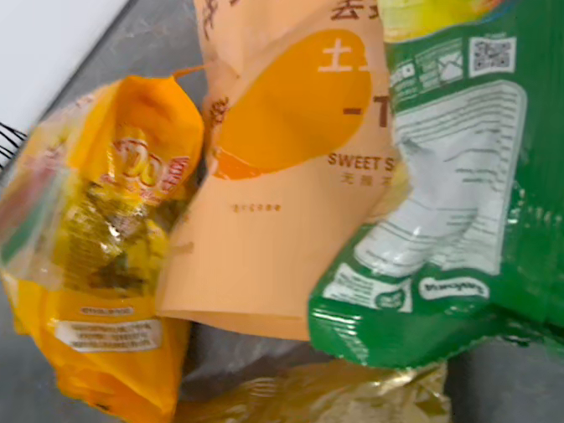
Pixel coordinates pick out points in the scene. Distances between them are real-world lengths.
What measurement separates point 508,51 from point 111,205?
194mm

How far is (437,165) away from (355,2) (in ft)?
0.357

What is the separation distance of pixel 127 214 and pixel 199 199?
60 millimetres

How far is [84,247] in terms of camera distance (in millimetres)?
268

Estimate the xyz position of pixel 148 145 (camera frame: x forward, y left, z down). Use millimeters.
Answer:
(279, 66, -32)

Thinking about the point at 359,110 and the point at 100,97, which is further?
the point at 100,97

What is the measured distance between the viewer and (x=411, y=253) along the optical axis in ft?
0.553

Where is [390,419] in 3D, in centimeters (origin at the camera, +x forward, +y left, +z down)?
(19.5, -3.6, 6.4)

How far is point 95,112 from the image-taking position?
10.54 inches

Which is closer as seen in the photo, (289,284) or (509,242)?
(509,242)

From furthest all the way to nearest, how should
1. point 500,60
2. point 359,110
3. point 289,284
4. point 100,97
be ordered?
point 100,97, point 359,110, point 289,284, point 500,60

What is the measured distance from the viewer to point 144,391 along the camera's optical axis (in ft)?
0.885

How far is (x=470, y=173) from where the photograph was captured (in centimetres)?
15.6

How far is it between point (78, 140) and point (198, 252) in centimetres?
8.8

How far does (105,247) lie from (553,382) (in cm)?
20.0

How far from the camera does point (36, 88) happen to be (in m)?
0.518

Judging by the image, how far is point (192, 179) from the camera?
1.008 feet

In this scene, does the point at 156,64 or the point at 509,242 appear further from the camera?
the point at 156,64

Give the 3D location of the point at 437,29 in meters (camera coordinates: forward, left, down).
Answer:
(0.163, -0.046, -0.051)

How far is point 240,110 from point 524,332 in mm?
133

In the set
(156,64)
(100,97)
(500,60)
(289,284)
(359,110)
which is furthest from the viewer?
(156,64)

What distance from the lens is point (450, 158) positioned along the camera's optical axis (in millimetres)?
161

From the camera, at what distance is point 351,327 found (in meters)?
0.184
